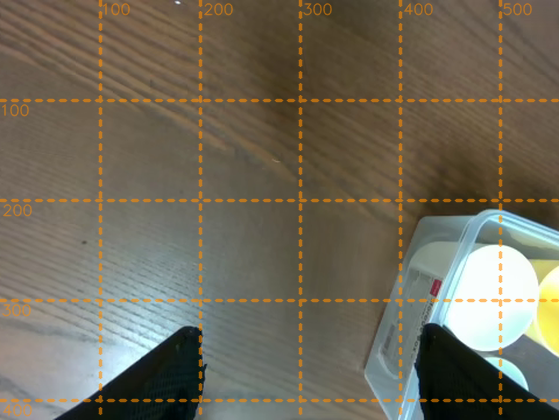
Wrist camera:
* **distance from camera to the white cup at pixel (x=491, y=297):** 10.8 inches
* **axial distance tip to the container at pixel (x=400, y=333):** 6.2 inches
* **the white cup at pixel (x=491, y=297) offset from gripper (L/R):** 5.5 inches right
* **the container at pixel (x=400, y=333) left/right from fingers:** 3.1 inches right
